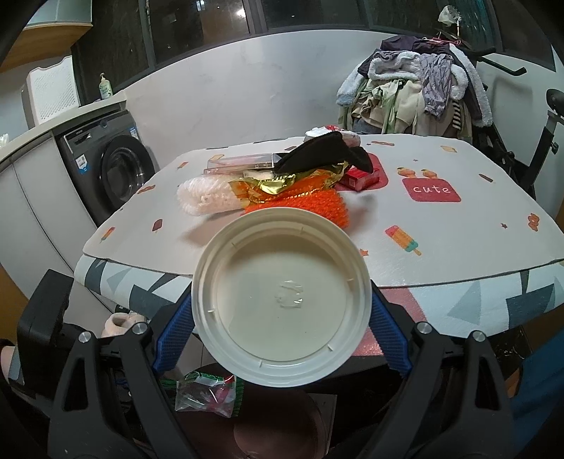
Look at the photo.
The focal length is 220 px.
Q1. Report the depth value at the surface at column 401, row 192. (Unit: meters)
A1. 0.295 m.

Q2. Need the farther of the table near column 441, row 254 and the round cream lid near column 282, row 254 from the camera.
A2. The table.

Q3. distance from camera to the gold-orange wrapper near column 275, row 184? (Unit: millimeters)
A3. 224 mm.

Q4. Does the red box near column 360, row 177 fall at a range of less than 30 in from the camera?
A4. Yep.

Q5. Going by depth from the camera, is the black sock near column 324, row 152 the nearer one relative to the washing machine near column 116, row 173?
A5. Yep.

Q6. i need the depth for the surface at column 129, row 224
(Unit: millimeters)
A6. 380 mm.

